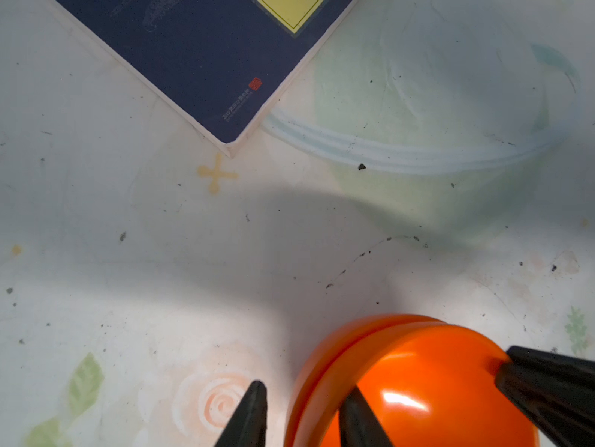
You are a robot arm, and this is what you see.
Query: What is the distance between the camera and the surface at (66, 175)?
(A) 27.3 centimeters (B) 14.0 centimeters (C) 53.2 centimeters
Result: B
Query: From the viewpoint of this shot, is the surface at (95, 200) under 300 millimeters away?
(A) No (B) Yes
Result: B
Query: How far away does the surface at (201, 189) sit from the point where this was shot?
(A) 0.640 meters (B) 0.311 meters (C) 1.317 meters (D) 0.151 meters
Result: D
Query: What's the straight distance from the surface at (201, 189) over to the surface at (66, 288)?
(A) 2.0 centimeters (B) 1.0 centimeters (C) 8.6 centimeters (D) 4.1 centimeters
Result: C
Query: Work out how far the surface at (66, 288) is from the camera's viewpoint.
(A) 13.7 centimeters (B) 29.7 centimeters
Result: A
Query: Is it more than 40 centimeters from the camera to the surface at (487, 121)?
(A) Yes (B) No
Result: B
